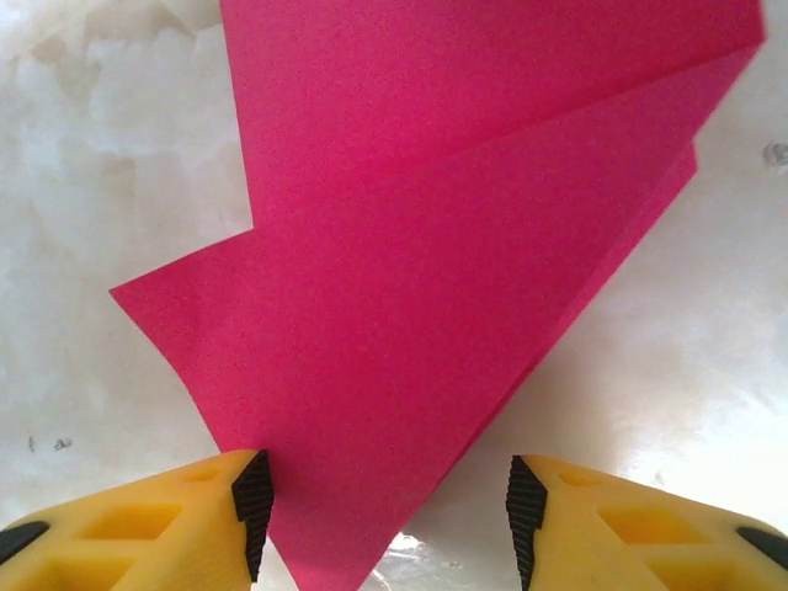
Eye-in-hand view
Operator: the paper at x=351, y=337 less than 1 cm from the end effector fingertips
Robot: No.
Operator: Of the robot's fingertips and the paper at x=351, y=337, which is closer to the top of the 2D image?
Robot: The paper at x=351, y=337.
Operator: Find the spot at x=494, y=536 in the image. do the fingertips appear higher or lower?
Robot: Higher.
